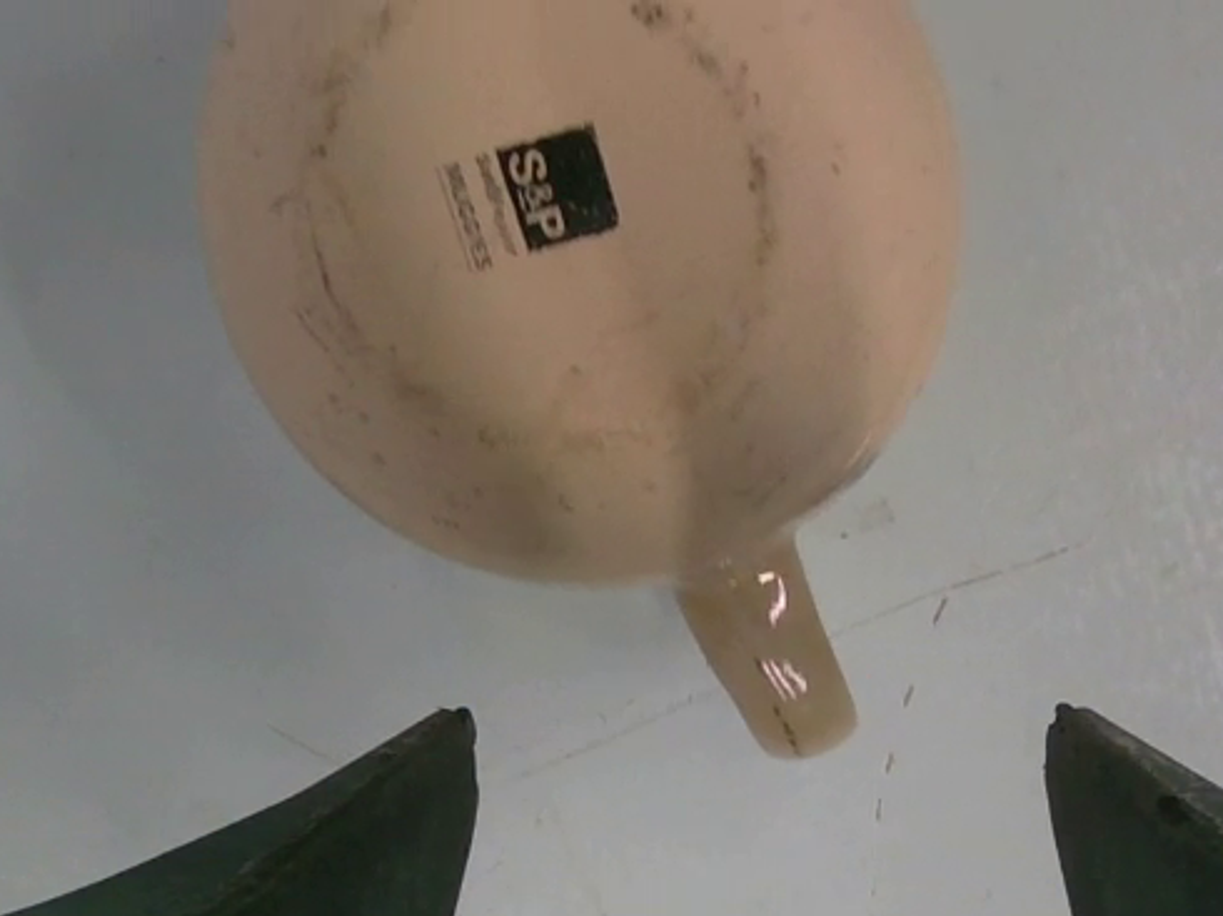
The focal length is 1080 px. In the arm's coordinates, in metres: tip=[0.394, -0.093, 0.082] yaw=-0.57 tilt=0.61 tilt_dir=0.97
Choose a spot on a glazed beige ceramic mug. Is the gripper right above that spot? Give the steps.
Glazed beige ceramic mug: at (577, 213)
Spot straight below the gripper: (761, 707)
Error right in the picture ≈ -0.019 m
Error up in the picture ≈ 0.067 m
Picture right, in the arm's axes = (cos(yaw), sin(yaw)) = (cos(-0.57), sin(-0.57)) = (0.842, -0.540)
Picture up, in the arm's axes = (-sin(yaw), cos(yaw)) = (0.540, 0.842)
Move = error right × picture right + error up × picture up = -0.019 × (0.842, -0.540) + 0.067 × (0.540, 0.842) = (0.020, 0.067) m
Goal = tip + move = (0.394, -0.093) + (0.020, 0.067) = (0.414, -0.026) m
Length of the move = √(0.020² + 0.067²) = 0.070 m
Lined up (within 0.02 m)? 0.070 ≥ 0.02, so no
